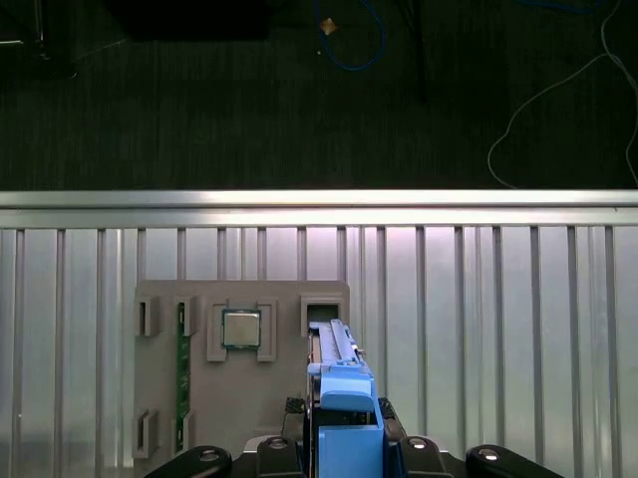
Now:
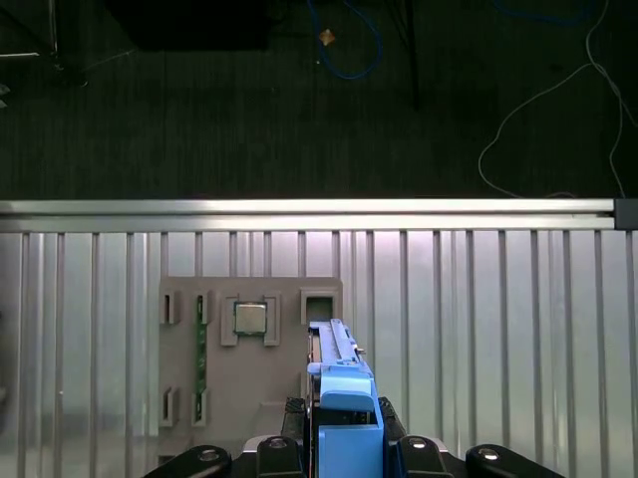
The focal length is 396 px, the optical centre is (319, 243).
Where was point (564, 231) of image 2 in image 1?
[606, 227]
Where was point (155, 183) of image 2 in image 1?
[147, 180]
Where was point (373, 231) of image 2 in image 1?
[385, 227]
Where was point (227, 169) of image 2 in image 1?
[224, 165]
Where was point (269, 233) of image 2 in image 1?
[264, 229]
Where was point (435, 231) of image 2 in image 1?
[456, 227]
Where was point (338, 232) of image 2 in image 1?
[344, 228]
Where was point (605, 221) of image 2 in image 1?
out of view
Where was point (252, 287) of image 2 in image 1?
[244, 292]
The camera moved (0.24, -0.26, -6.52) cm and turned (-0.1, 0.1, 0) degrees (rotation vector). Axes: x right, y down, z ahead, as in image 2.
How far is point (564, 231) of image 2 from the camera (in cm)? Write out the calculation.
Same point in image 1: (606, 227)
Lens distortion: small
Corrected for the turn = (606, 227) rotated by (0.1, -0.1, 0) degrees = (605, 226)
Parallax in x = 605 − 564 = 41 px
Pixels from centre = 605 − 319 = 286 px
Depth = (focal length × move right − pixels from centre × move ahead) / parallax = (396 × 0.24 − 286 × (-6.52)) / 41 = (95.04 − (-1864.72)) / 41 = 1959.76 / 41 = 47.8 cm
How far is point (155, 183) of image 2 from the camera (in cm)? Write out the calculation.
Same point in image 1: (147, 180)
Lens distortion: small
Corrected for the turn = (147, 180) rotated by (0.1, -0.1, 0) degrees = (146, 179)
Parallax in x = 146 − 155 = -9 px, too small to triangulate
Depth ≈ 125.7 cm
